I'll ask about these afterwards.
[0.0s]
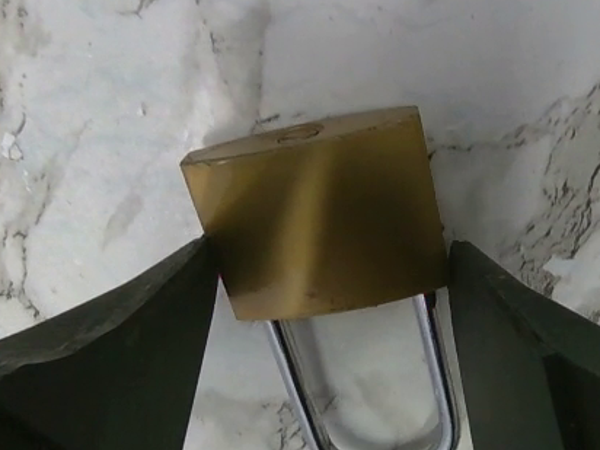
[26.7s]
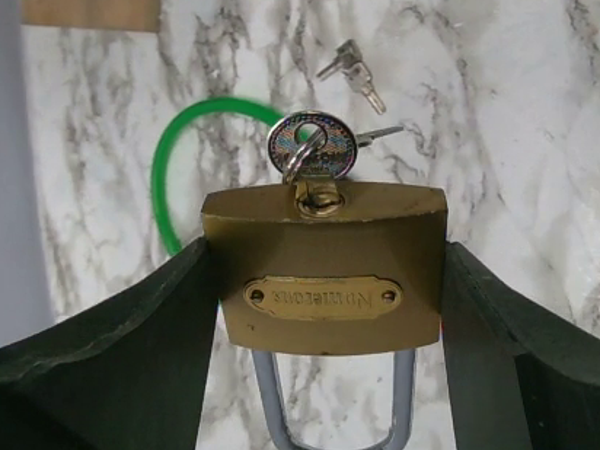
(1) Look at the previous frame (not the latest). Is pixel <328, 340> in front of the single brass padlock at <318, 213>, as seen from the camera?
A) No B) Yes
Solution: A) No
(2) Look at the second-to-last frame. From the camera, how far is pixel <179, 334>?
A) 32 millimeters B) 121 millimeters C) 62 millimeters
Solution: B) 121 millimeters
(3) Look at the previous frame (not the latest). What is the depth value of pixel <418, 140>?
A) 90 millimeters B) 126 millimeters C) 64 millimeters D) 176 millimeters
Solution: B) 126 millimeters
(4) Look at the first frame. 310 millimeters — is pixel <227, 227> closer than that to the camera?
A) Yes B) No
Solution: A) Yes
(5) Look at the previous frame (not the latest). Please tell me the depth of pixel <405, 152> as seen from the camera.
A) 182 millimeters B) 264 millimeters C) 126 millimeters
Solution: C) 126 millimeters
